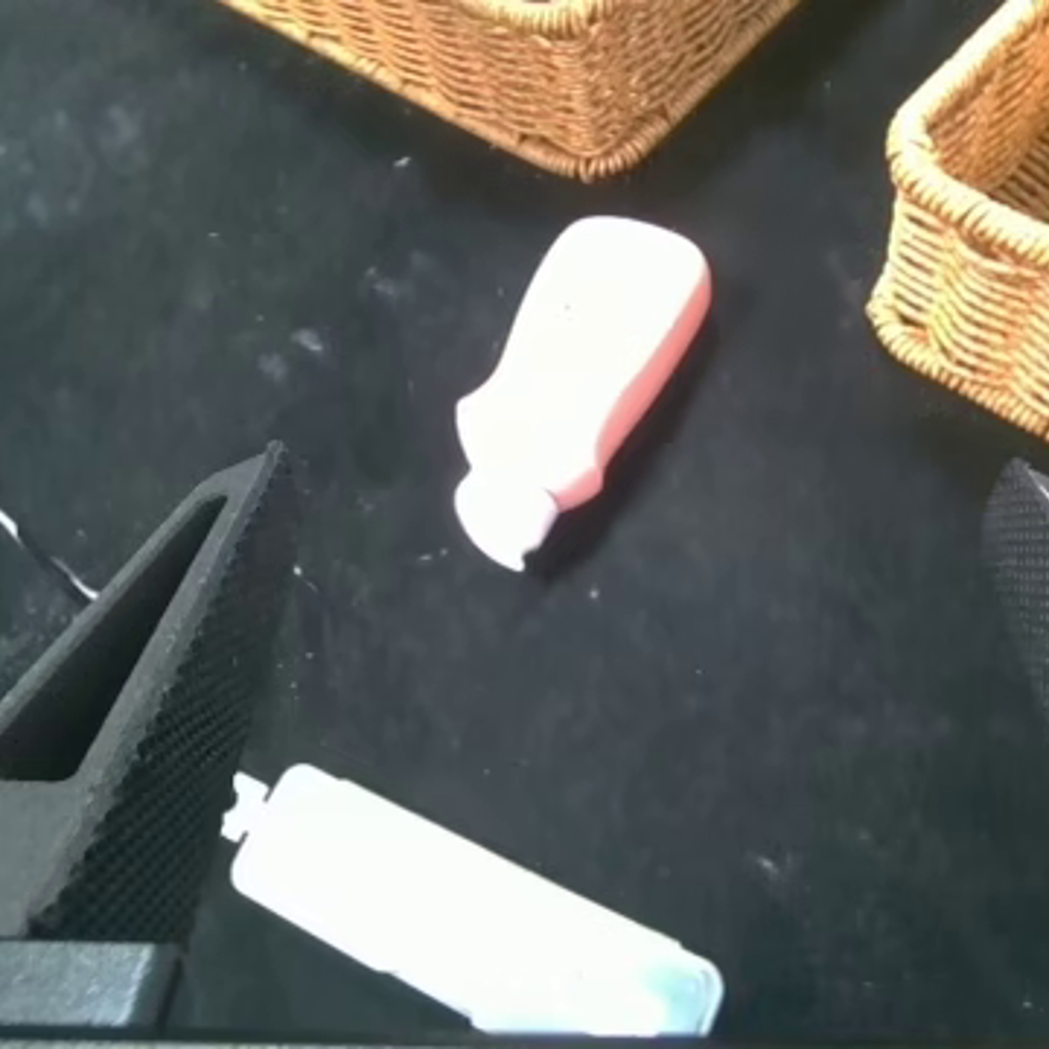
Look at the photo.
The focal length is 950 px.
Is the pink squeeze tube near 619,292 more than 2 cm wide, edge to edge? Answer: yes
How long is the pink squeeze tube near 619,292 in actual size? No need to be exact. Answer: 11 cm
